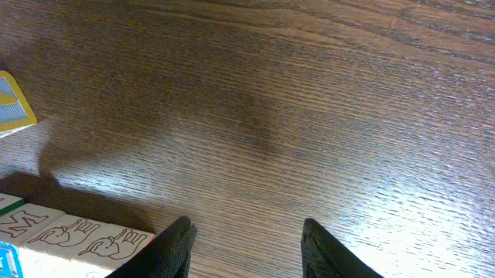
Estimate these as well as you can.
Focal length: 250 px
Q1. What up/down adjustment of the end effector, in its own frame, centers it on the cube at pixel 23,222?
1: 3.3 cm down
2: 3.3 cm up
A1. 1

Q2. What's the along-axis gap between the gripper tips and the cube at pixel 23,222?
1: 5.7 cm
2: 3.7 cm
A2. 2

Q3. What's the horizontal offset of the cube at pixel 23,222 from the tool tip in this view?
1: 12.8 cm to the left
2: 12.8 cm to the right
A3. 1

